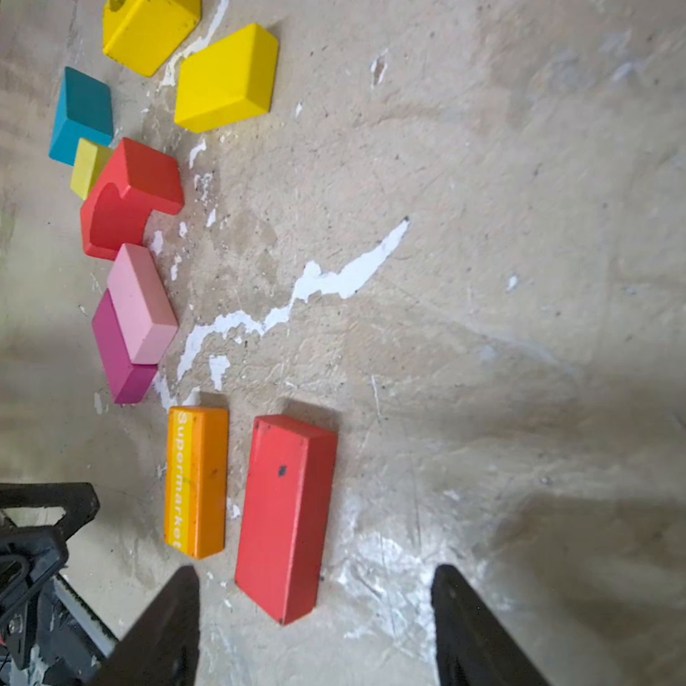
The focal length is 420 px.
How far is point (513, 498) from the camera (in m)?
0.107
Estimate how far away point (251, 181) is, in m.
0.187
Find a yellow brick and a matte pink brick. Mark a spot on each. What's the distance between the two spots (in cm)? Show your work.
Yellow brick: at (149, 24), depth ≈ 22.3 cm
Matte pink brick: at (149, 326), depth ≈ 21.4 cm
Difference in the image plane ≈ 15.0 cm
Depth difference = 22.3 − 21.4 = 0.9 cm
Total distance = √(difference in the image plane² + depth difference²) = √(15.0² + 0.9²) = 15.0 cm
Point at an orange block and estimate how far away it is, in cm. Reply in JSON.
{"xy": [195, 498], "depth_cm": 17.7}
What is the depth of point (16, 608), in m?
0.165
